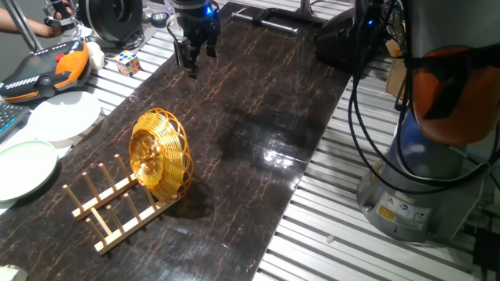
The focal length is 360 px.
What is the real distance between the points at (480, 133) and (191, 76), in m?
0.55
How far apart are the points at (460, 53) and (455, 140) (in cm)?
11.8
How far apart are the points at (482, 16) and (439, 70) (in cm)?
7.6
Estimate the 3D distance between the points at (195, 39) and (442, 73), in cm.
47.4
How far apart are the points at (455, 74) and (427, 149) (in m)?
0.12
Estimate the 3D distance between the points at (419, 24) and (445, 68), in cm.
6.8
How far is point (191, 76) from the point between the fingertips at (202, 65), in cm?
5.6
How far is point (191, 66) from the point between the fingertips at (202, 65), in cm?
5.9
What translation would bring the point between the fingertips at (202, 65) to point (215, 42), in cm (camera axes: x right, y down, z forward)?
2.9, -5.5, 0.2
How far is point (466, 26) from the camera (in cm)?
43.8
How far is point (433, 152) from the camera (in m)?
0.53
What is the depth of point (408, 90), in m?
0.53
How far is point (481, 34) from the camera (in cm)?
43.5
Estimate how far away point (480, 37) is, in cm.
43.6
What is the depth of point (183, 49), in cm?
72.0
